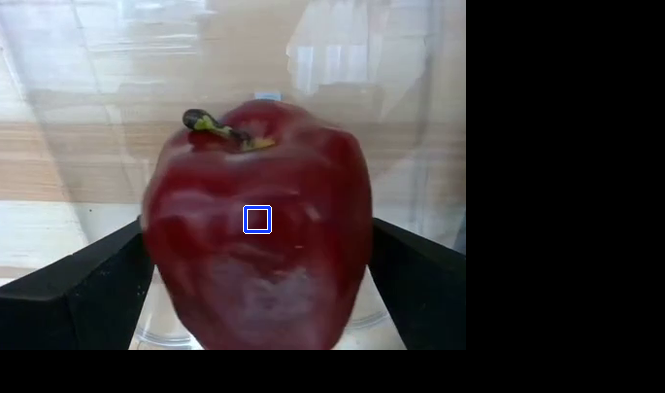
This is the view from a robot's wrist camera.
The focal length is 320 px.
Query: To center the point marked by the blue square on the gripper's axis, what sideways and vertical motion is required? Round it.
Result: left 0 centimetres, up 2 centimetres
